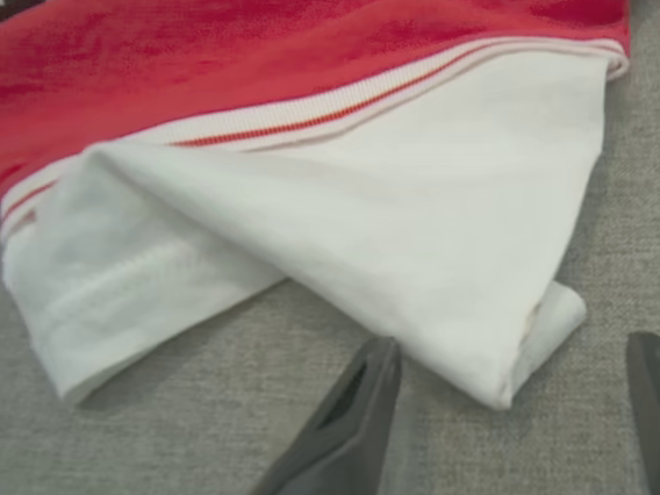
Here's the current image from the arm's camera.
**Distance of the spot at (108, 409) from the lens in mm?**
138

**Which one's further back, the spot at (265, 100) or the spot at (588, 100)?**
spot at (265, 100)

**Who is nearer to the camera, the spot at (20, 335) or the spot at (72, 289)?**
spot at (72, 289)

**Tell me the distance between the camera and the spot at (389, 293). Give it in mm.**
113

